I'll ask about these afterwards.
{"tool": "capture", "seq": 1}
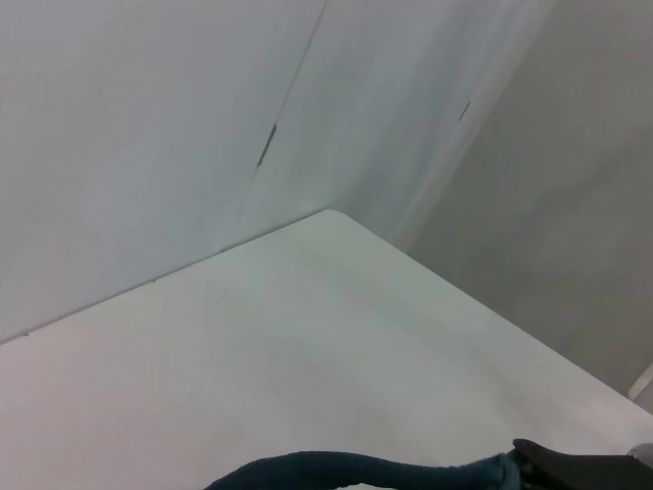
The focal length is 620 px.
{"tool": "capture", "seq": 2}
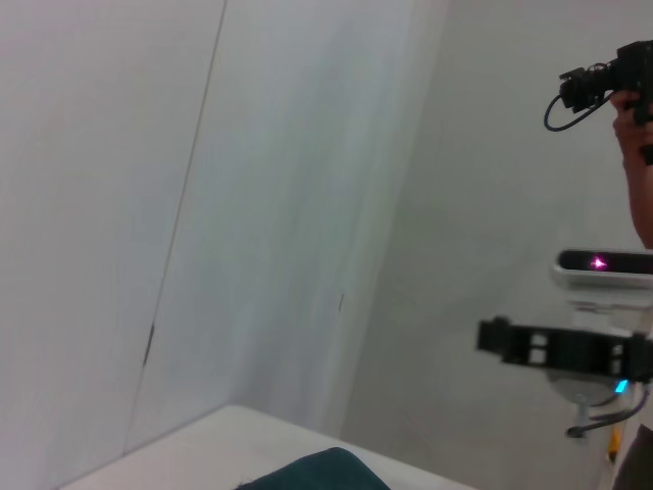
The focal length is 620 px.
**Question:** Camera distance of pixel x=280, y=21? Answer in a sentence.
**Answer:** The camera sees pixel x=280, y=21 at a depth of 29.8 in.

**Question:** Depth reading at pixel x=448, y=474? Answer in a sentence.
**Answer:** The z-distance from the camera to pixel x=448, y=474 is 66.8 in.

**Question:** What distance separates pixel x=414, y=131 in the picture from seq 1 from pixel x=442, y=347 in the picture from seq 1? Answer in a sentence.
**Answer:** Measured point to point, pixel x=414, y=131 in the picture from seq 1 and pixel x=442, y=347 in the picture from seq 1 are 17.1 in apart.

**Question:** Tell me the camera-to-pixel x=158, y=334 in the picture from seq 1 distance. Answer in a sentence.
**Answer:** The camera sees pixel x=158, y=334 in the picture from seq 1 at a depth of 19.5 in.

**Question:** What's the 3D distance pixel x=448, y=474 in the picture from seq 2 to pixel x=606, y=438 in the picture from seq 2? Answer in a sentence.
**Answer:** A string stretched from pixel x=448, y=474 in the picture from seq 2 to pixel x=606, y=438 in the picture from seq 2 would measure 16.5 in.

